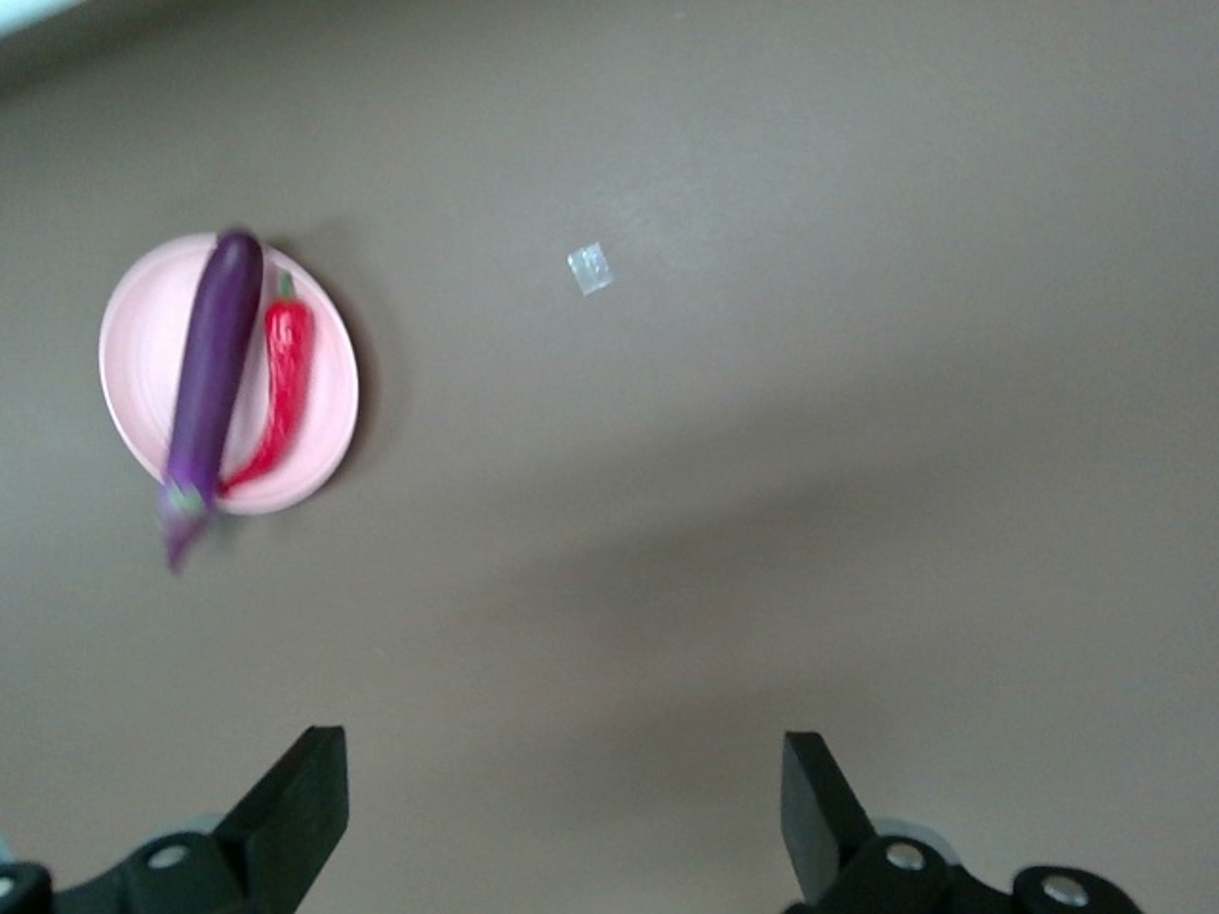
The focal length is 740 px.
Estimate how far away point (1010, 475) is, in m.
0.525
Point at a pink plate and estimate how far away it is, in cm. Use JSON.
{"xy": [145, 318], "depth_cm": 54.6}
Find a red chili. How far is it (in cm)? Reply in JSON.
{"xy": [290, 318], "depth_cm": 52.4}
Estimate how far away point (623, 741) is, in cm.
59.8
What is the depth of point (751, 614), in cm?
56.5
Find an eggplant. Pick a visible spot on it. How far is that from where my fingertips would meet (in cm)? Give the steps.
Where the fingertips would meet: pixel (569, 744), depth ≈ 16.4 cm
Eggplant: pixel (225, 296), depth ≈ 49.1 cm
Forward = object depth - fingertip depth = 49.1 - 16.4 = 32.7 cm
Right of the fingertips ≈ -25.1 cm
Down from the fingertips ≈ -17.6 cm
Distance = sqrt(forward^2 + right^2 + down^2) = sqrt(32.7^2 + (-25.1)^2 + (-17.6)^2) = 44.8 cm
